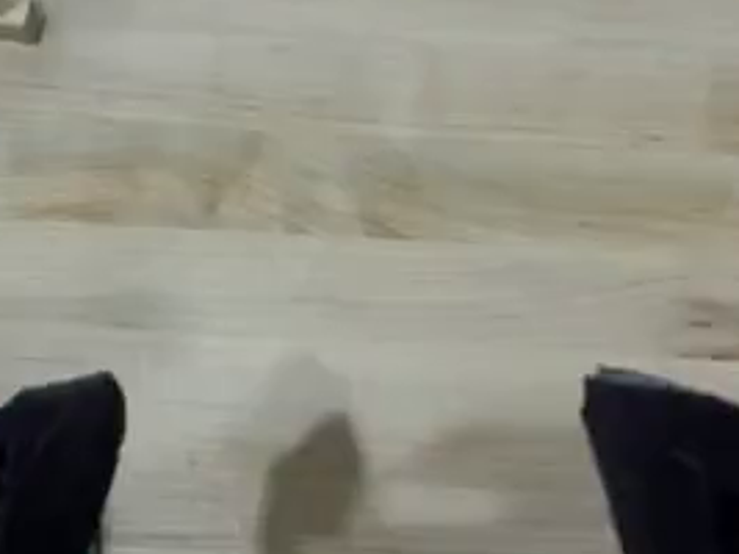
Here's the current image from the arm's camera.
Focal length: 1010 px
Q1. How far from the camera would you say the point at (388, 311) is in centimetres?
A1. 43.1 cm.

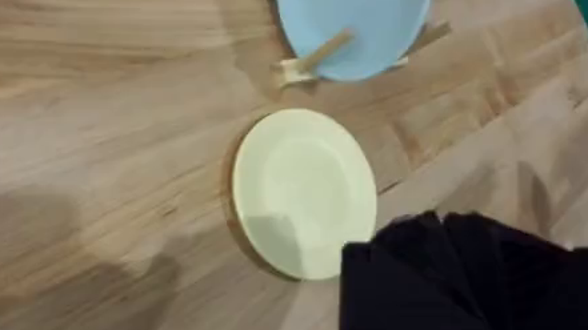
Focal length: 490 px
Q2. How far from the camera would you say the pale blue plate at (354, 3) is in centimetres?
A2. 29.9 cm.

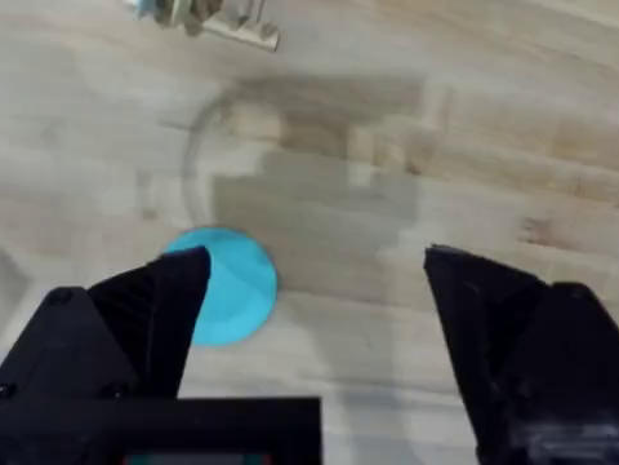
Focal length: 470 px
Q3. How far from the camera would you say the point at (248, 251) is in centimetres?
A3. 44.2 cm.

